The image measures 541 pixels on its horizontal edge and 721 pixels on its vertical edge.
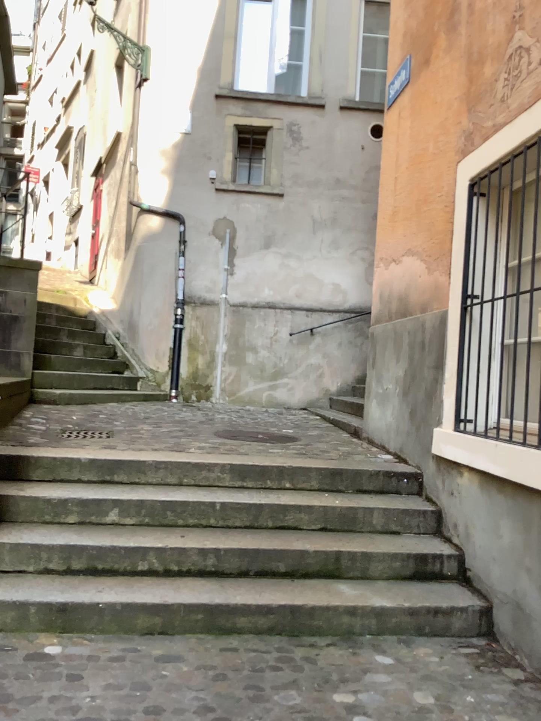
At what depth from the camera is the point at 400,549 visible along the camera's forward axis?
314 centimetres

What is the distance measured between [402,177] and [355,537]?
274 centimetres

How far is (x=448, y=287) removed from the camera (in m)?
3.55

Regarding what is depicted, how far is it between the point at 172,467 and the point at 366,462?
1.27 meters

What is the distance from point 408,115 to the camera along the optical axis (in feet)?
14.7

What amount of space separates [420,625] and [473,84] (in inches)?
114

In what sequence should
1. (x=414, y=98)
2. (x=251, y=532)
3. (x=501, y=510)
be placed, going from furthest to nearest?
(x=414, y=98) > (x=251, y=532) > (x=501, y=510)

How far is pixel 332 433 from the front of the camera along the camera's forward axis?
15.1 ft

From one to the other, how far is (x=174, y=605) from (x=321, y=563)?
799 millimetres

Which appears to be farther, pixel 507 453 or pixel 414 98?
pixel 414 98

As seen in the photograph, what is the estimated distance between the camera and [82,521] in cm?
315

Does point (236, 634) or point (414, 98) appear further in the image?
point (414, 98)

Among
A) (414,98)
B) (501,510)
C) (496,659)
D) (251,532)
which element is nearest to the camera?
(496,659)

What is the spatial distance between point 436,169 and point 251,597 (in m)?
2.81

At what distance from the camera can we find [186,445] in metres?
4.05

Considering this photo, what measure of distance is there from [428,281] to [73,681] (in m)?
2.94

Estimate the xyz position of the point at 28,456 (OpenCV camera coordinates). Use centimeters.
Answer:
(-144, 58, 353)

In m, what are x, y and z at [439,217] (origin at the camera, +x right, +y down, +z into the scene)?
(1.05, -0.89, 3.74)

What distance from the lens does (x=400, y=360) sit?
4273 mm

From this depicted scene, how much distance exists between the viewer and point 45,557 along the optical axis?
287cm

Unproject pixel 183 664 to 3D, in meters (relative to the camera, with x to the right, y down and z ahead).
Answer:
(-0.35, 1.20, 2.35)

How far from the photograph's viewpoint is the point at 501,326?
3.14 m

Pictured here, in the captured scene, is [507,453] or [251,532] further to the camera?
[251,532]
